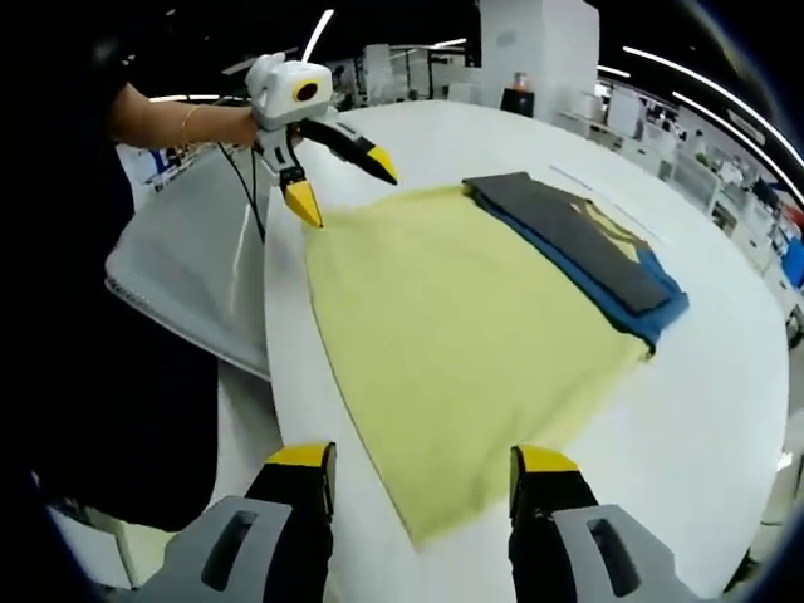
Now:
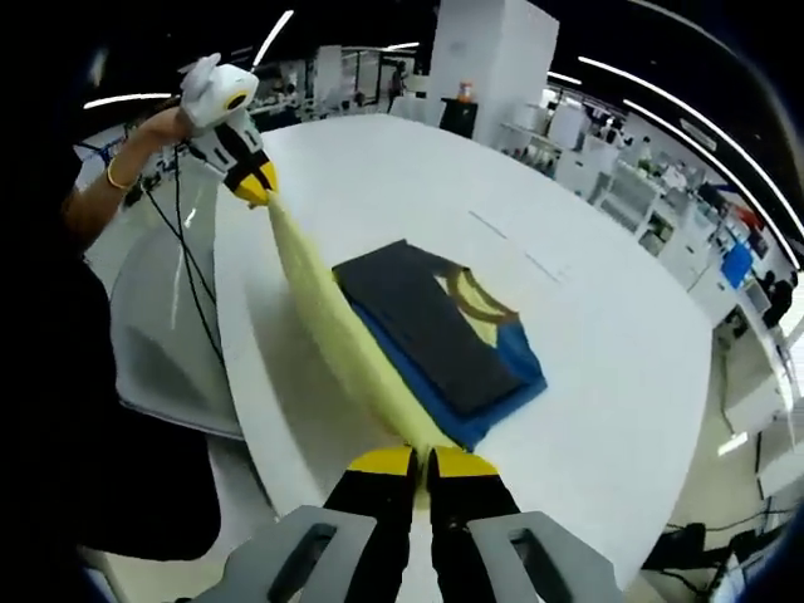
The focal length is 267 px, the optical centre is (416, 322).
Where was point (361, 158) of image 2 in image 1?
[428, 127]
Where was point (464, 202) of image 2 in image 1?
[543, 160]
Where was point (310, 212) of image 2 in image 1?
hidden
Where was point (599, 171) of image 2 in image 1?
[661, 159]
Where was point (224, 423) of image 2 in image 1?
[249, 353]
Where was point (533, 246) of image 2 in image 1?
[621, 201]
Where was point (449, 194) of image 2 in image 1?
[526, 152]
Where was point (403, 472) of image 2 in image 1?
on the gripper
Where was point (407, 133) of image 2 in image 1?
[471, 112]
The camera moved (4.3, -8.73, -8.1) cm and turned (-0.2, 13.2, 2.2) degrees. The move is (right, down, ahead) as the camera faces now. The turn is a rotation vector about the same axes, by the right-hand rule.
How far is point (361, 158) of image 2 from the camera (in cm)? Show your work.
Match in image 1: (428, 127)
Lens distortion: too large to triangulate
Estimated depth ≈ 78.1 cm
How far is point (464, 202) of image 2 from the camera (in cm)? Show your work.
Match in image 1: (543, 160)
Lens distortion: too large to triangulate
Estimated depth ≈ 62.1 cm
